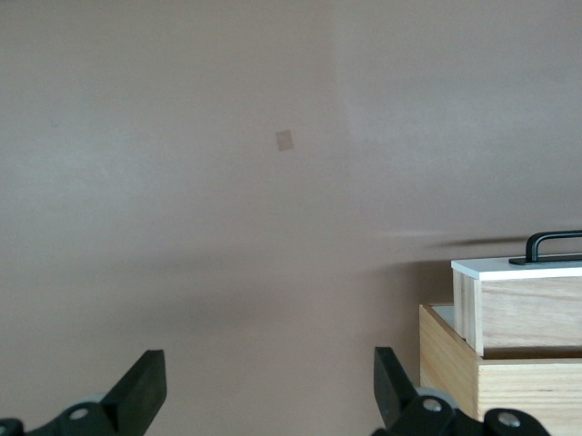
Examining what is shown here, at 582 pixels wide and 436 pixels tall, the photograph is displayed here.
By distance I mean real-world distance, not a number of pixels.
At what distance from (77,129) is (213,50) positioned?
0.832 ft

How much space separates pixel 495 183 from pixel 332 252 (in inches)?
10.77

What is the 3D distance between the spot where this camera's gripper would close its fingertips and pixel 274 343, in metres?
0.445

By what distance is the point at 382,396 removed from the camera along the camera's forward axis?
0.133 metres

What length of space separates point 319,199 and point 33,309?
0.525m

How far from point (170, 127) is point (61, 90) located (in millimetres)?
187

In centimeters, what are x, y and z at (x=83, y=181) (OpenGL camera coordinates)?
(-34.5, 6.7, -57.3)

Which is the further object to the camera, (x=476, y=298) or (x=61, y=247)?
(x=61, y=247)

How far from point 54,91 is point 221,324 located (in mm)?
465

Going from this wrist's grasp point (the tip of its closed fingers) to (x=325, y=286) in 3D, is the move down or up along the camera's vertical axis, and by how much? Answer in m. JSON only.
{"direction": "down", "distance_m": 0.042}

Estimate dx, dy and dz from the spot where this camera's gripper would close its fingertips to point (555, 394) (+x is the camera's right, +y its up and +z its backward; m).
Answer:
(0.279, -0.115, -0.195)

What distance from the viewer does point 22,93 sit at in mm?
563

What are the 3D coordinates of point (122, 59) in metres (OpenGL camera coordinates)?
(-0.270, 0.256, -0.550)

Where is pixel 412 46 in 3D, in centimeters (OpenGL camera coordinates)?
(17.9, 26.5, -52.8)

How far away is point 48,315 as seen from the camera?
0.601 metres

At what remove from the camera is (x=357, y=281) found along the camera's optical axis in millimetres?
568

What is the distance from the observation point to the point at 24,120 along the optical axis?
56.7cm

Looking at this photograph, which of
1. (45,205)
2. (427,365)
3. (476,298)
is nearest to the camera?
(476,298)

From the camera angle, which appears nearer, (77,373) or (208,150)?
(208,150)

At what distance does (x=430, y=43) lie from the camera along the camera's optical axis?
0.526 m

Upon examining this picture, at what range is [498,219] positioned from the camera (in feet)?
1.796

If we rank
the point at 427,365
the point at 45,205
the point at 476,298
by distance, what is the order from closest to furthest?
1. the point at 476,298
2. the point at 427,365
3. the point at 45,205

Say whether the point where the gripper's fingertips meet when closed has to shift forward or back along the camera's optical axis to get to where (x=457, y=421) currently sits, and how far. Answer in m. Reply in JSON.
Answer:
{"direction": "back", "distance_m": 0.064}

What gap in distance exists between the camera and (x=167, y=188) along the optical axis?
1.861 feet

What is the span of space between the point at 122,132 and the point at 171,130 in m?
0.081

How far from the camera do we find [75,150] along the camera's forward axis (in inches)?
22.37

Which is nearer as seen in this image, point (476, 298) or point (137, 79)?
point (476, 298)
